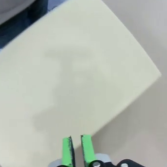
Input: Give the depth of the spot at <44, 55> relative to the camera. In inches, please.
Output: 11.2 inches
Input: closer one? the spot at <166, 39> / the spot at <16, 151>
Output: The spot at <16, 151>
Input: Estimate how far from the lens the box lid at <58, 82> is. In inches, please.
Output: 11.2 inches
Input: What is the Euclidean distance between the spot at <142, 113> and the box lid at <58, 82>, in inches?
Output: 9.8 inches
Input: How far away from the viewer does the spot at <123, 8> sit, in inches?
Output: 16.8 inches
